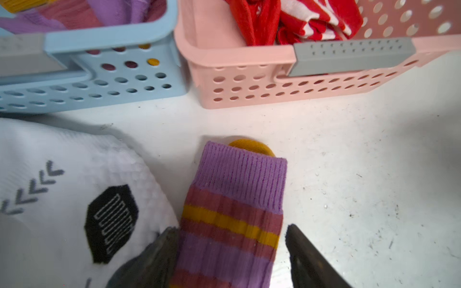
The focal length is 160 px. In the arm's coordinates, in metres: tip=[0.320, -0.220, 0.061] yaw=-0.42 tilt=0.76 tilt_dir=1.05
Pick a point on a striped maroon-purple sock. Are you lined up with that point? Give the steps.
Striped maroon-purple sock: at (232, 199)
Spot straight below the gripper: (224, 221)
Error right in the image ≈ 0.006 m
Error up in the image ≈ 0.016 m
Image right, in the arm's axes = (cos(yaw), sin(yaw)) = (cos(-0.42), sin(-0.42)) = (0.913, -0.408)
Image up, in the arm's axes = (-sin(yaw), cos(yaw)) = (0.408, 0.913)
Move = error right * image right + error up * image up = 0.006 * (0.913, -0.408) + 0.016 * (0.408, 0.913) = (0.012, 0.012) m
Goal = tip + move = (0.320, -0.220) + (0.012, 0.012) = (0.332, -0.208) m
Distance to move = sqrt(0.012^2 + 0.012^2) = 0.017 m
Lined up (within 0.02 m)? 0.017 < 0.02, so yes
